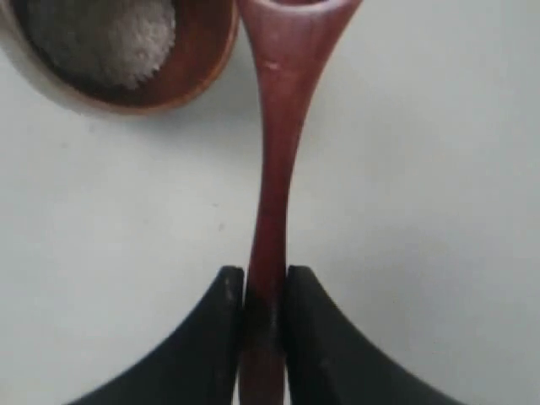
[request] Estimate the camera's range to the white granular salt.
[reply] 6.5 inches.
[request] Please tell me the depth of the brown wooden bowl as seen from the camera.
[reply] 5.8 inches.
